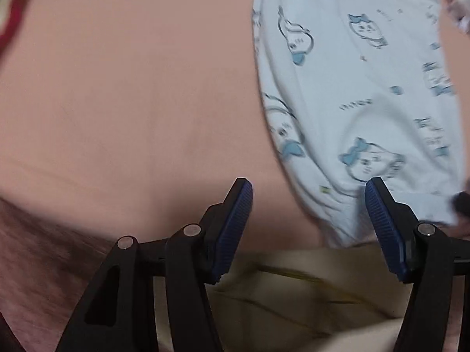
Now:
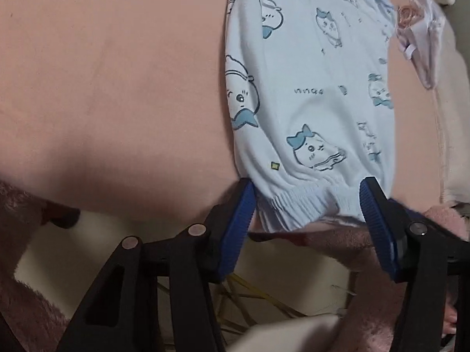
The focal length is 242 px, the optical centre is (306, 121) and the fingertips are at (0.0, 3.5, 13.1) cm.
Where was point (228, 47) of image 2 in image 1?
[262, 85]
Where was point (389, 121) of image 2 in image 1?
[454, 108]
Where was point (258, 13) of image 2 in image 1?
[283, 45]
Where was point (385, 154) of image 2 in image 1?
[455, 145]
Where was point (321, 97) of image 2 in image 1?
[371, 106]
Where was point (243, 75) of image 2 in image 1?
[281, 109]
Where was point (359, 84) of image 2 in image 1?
[414, 79]
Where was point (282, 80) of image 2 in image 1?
[325, 101]
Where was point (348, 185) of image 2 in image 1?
[412, 189]
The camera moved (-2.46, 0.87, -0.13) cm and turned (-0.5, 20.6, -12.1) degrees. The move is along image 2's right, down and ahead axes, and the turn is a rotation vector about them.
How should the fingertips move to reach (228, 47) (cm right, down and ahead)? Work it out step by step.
Same point in image 1: (262, 85)
Lens distortion: too large to triangulate
Depth ≈ 12.2 cm
Right of the camera ≈ -4.3 cm
Down from the camera ≈ -4.0 cm
From the fingertips = (right, down, depth) − fingertips = (-4.3, -4.0, 12.2) − (0.0, 3.5, 13.1) = (-4.3, -7.5, -0.9) cm
Between the fingers? no
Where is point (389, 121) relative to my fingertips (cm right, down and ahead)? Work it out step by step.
Same point in image 1: (454, 108)
Lens distortion: too large to triangulate
Depth ≈ 24.8 cm
Right of the camera ≈ 8.9 cm
Down from the camera ≈ 0.0 cm
From the fingertips = (right, down, depth) − fingertips = (8.9, 0.0, 24.8) − (0.0, 3.5, 13.1) = (8.9, -3.5, 11.7) cm
Between the fingers? no
